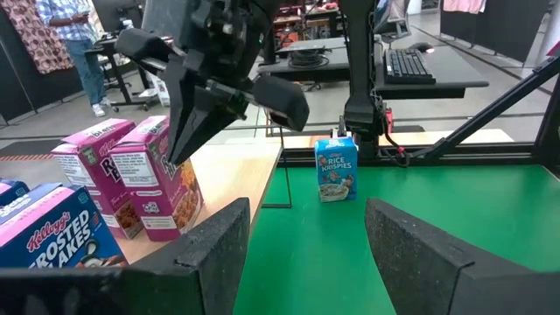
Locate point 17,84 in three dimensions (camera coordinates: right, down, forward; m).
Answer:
(-3.880, -1.110, 4.115)

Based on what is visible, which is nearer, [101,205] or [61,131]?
[101,205]

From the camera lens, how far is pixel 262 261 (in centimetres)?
46.2

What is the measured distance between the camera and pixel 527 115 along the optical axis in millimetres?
2433

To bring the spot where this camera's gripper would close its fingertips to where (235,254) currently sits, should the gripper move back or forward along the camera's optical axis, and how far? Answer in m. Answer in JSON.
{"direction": "back", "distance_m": 0.024}

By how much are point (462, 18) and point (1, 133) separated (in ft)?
23.77

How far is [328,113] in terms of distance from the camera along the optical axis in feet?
10.10

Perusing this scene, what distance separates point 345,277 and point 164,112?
12.271 ft

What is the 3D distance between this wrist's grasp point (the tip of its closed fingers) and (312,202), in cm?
47.2

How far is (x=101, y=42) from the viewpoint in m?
3.45

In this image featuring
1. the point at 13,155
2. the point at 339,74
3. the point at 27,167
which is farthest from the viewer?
the point at 13,155

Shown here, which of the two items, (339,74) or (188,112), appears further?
(339,74)

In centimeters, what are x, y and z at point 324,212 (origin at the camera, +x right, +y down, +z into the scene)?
(8.0, 10.0, 54.4)

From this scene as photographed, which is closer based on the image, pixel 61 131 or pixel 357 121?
pixel 357 121

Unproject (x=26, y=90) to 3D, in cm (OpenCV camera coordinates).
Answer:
(-384.6, -104.6, 421.5)

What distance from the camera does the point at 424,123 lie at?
102.37 inches

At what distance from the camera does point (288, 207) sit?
56.9 cm

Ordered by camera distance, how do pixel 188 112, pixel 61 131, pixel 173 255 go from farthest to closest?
pixel 61 131 > pixel 188 112 > pixel 173 255

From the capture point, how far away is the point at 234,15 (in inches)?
8.94

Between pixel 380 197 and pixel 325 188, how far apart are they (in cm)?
11.1

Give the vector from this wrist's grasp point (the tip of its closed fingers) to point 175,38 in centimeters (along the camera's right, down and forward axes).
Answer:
(-8.5, -10.4, 8.7)

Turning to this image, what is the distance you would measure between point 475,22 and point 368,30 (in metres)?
5.30

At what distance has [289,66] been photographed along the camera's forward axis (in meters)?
1.06

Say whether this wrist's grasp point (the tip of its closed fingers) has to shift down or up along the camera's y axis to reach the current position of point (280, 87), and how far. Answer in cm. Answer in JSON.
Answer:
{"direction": "up", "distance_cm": 7.5}

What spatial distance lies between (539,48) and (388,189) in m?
4.51

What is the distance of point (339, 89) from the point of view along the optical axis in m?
3.75
